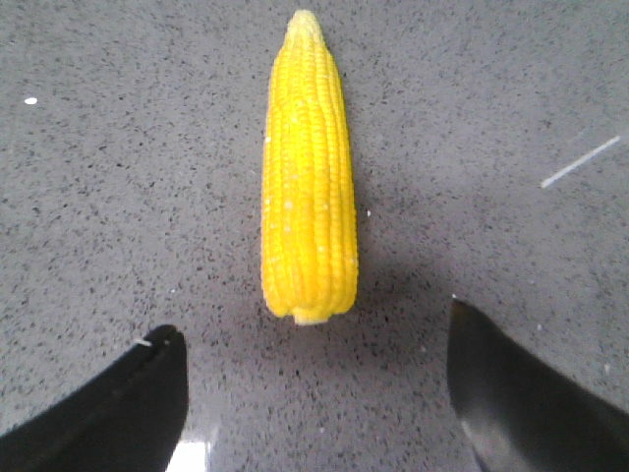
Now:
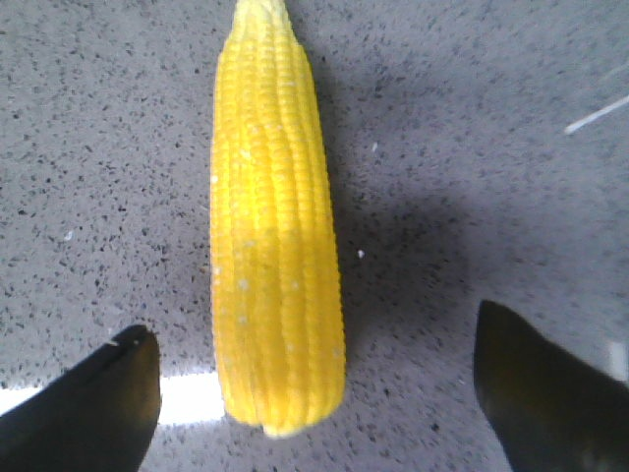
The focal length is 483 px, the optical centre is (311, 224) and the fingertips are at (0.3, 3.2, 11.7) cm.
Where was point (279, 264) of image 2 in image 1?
[314, 192]
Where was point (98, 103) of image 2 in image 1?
[181, 94]
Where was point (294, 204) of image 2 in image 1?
[326, 153]
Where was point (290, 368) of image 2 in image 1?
[319, 263]
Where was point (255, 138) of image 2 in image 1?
[300, 108]
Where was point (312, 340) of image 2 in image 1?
[335, 246]
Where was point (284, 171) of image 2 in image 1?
[320, 131]
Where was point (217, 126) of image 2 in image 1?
[272, 104]
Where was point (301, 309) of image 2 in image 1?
[329, 223]
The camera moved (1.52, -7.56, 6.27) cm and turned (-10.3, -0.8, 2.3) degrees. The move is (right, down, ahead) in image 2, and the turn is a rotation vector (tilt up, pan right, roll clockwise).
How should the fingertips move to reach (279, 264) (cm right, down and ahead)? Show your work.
In image 1: (314, 192)
Lens distortion: small
With the camera's turn undone = (314, 192) rotated by (10.3, 0.8, -2.3) degrees = (318, 103)
Parallax in y = 103 − 264 = -161 px
Pixels from centre = 103 − 224 = -121 px
Depth = (focal length × move down − pixels from centre × move ahead) / parallax = (483 × (-7.56) − (-121) × 6.27) / (-161) = (-3651.48 − (-758.67)) / (-161) = -2892.81 / (-161) = 18.0 cm
Right of the camera = (x − centre x) × depth / focal length = (279 − 311) × 18.0 / 483 = -1.2 cm
Down from the camera = (y − centre y) × depth / focal length = (264 − 224) × 18.0 / 483 = 1.5 cm
From the fingertips = (right, down, depth) − fingertips = (-1.2, 1.5, 18.0) − (0.3, 3.2, 11.7) = (-1.5, -1.7, 6.3) cm
Between the fingers? no
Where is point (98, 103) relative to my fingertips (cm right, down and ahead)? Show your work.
In image 1: (181, 94)
Lens distortion: small
With the camera's turn undone = (181, 94) rotated by (10.3, 0.8, -2.3) degrees = (172, 2)
Parallax in y = 2 − 103 = -101 px
Pixels from centre = 2 − 224 = -222 px
Depth = (focal length × move down − pixels from centre × move ahead) / parallax = (483 × (-7.56) − (-222) × 6.27) / (-101) = (-3651.48 − (-1391.94)) / (-101) = -2259.54 / (-101) = 22.4 cm
Right of the camera = (x − centre x) × depth / focal length = (98 − 311) × 22.4 / 483 = -9.9 cm
Down from the camera = (y − centre y) × depth / focal length = (103 − 224) × 22.4 / 483 = -5.6 cm
From the fingertips = (right, down, depth) − fingertips = (-9.9, -5.6, 22.4) − (0.3, 3.2, 11.7) = (-10.2, -8.8, 10.7) cm
Between the fingers? no
